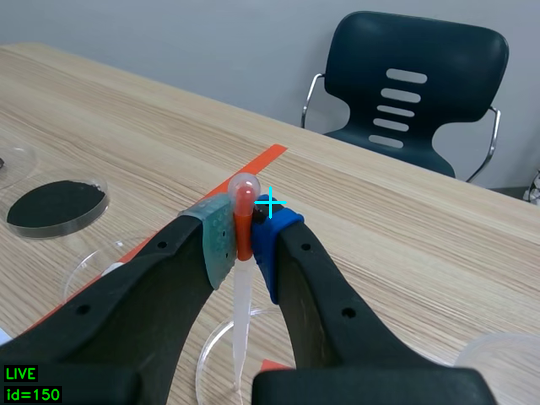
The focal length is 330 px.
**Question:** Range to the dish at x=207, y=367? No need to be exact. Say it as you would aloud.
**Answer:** Two hundred four millimetres

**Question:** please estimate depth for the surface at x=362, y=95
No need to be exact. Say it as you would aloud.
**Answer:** Nine hundred seventy-five millimetres

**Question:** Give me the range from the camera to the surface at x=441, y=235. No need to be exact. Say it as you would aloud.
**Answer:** Three hundred sixteen millimetres

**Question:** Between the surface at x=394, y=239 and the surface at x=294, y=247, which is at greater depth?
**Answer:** The surface at x=394, y=239

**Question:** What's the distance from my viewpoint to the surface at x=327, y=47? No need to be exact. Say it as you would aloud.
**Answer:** Nine hundred seventy-eight millimetres

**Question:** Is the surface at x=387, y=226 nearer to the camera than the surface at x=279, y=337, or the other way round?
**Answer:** The surface at x=279, y=337

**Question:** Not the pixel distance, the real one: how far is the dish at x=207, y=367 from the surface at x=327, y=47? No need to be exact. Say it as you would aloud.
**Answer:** Nine hundred seventy-five millimetres

